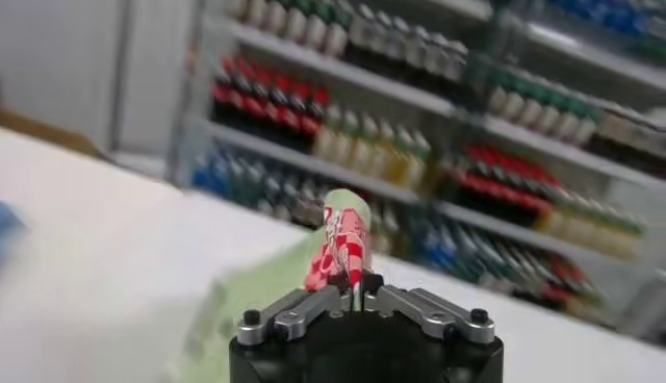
Q: How far is the spot at pixel <358, 160> from where the picture was taken? (in cm)
A: ~133 cm
Q: farther from camera: the spot at pixel <262, 155> than the spot at pixel <424, 214>?
A: yes
Q: what is distance of the spot at pixel <496, 104> to the camera
(in cm)
A: ~127 cm
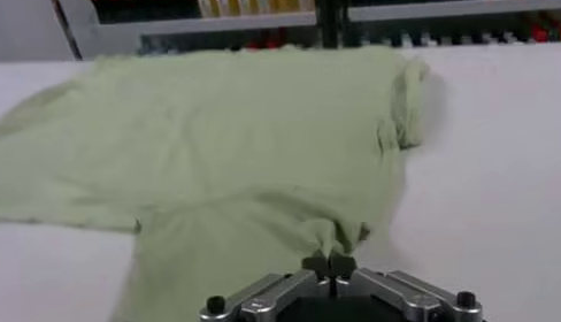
Q: How far is the spot at pixel <47, 5> from where the picture was taken? (in cm)
A: ~226 cm
Q: farther from camera: the spot at pixel <328, 102> than the spot at pixel <260, 41>?
A: no
Q: what is distance of the spot at pixel <492, 280> to the camera
(in cm)
A: ~22 cm
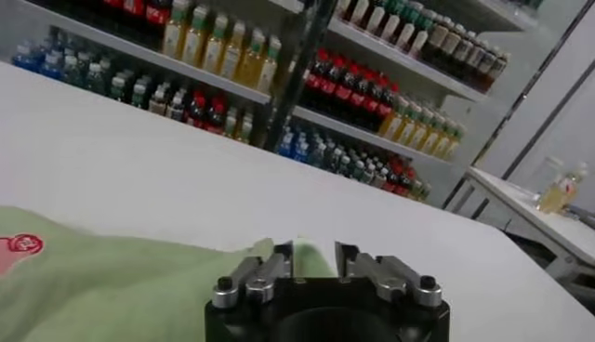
Q: How far is the spot at pixel <85, 68> from where the picture was taken? (in cm)
A: ~111 cm
Q: farther from camera: the spot at pixel <110, 51> than the spot at pixel <461, 164>?
A: no
Q: what is distance of the spot at pixel <423, 174> to the camera
(in cm)
A: ~177 cm
